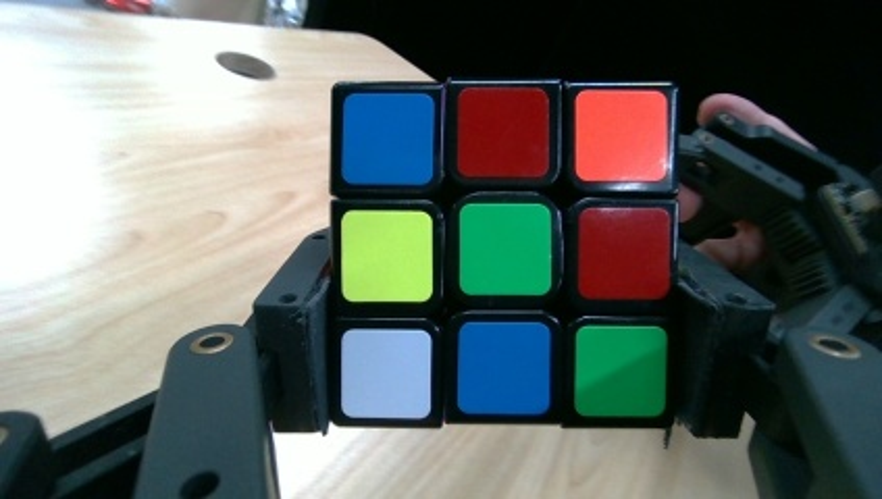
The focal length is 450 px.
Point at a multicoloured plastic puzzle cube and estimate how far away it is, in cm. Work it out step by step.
Position in the image: (504, 179)
Edges: (334, 251), (675, 255)
Size in the image = √((675 - 334)² + (255 - 251)²) = 341 px
Physical size ≈ 6.0 cm
Depth = focal length · physical size / size in the image = 450 · 6.0 / 341 = 7.9 cm
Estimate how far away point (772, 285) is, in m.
0.184
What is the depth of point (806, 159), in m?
0.178
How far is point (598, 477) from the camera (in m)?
0.218
